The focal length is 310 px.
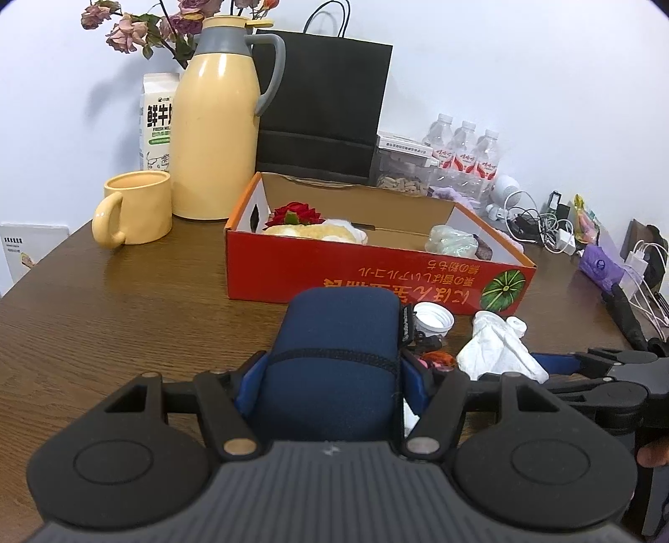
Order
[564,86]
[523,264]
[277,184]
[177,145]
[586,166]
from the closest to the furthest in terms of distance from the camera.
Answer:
[523,264] → [177,145] → [277,184] → [564,86] → [586,166]

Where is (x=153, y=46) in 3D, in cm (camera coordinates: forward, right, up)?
(35.8, -30.9, 40.2)

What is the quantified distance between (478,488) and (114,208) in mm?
389

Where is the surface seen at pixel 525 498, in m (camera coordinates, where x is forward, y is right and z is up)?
(0.038, 0.035, -0.039)

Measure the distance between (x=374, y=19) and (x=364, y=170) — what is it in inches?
14.03

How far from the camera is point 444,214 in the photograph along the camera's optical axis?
49.6 centimetres

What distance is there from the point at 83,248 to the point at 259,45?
1.449 ft

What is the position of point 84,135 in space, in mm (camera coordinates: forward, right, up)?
(542, -634, 367)

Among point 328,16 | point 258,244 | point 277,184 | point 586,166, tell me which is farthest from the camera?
point 586,166

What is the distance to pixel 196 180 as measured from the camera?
15.49 inches

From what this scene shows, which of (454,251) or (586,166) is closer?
(454,251)

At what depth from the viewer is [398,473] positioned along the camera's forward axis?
5.1 centimetres

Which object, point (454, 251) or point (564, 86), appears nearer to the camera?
point (454, 251)

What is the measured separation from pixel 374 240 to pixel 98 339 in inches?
14.93

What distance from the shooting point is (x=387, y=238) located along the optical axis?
47.6cm

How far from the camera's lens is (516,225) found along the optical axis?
2.288ft

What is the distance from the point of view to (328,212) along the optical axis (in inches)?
18.80

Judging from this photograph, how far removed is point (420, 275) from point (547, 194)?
724 mm

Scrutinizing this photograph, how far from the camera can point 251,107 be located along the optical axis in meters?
0.379

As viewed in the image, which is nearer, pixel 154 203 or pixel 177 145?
pixel 154 203

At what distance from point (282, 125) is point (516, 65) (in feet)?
1.948

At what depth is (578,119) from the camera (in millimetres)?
590

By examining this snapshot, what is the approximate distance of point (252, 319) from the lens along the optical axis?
0.263 m
